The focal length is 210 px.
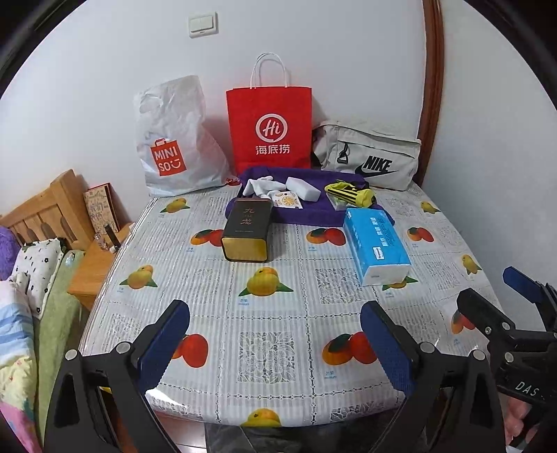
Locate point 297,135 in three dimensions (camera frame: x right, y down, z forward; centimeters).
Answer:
(6.3, -29.7, 54.5)

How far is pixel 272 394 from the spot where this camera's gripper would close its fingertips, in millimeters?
187

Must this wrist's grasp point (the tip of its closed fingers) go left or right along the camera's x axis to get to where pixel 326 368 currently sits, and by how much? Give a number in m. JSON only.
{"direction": "right", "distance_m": 0.069}

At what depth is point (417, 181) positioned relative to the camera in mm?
750

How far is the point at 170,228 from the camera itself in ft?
1.53

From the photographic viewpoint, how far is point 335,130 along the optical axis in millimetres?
531

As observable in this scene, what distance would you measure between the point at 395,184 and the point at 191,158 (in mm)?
598

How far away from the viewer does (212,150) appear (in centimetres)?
52.1

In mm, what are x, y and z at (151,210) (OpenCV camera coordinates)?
(-342, -87, 521)

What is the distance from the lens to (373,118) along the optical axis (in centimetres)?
61.5

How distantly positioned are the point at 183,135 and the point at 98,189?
543 mm

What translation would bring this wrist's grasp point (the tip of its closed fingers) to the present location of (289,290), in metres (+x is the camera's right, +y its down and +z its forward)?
(0.023, 0.045, 0.217)

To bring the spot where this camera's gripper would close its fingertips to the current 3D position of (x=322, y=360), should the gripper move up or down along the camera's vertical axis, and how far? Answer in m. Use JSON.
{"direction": "down", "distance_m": 0.129}

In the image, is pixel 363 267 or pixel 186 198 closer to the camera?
pixel 363 267

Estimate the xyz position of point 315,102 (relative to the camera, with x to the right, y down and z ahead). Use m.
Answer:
(0.131, -0.452, 0.579)

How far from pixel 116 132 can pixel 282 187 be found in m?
0.65

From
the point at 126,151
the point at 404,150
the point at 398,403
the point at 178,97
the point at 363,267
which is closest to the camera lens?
the point at 398,403

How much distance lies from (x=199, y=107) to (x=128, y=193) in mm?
523

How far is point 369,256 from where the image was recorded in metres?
0.32

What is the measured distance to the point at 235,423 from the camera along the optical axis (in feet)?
0.65

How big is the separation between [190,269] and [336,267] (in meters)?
0.27

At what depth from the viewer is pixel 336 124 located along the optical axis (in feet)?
1.70

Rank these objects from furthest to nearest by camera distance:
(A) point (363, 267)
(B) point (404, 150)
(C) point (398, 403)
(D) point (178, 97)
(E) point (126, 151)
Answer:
(E) point (126, 151) > (B) point (404, 150) > (D) point (178, 97) > (A) point (363, 267) > (C) point (398, 403)

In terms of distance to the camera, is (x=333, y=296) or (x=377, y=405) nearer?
(x=377, y=405)

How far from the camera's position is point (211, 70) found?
0.47 meters

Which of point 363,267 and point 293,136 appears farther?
point 293,136

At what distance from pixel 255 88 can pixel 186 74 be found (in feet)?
0.84
